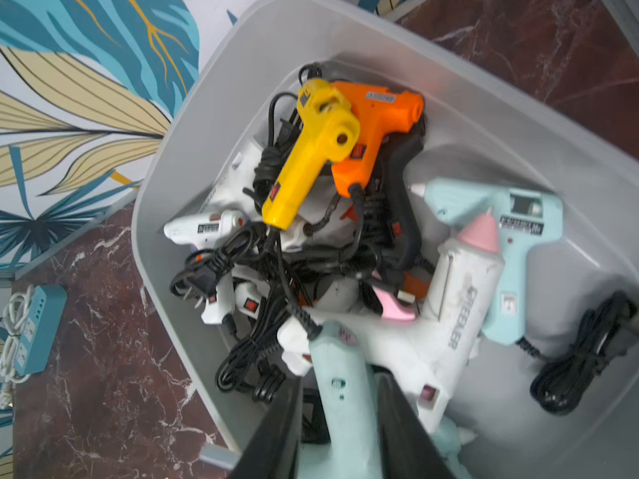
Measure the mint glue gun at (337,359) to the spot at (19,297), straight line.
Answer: 74.4 cm
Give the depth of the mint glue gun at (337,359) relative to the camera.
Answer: 18.1 cm
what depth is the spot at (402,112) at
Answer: 22.9 cm
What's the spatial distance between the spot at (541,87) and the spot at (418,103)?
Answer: 11.5 cm
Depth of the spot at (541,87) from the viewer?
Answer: 23.0 cm
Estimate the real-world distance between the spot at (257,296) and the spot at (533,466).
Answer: 27.2 cm
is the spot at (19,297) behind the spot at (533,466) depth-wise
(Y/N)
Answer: Y
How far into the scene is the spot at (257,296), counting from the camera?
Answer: 29.6 cm
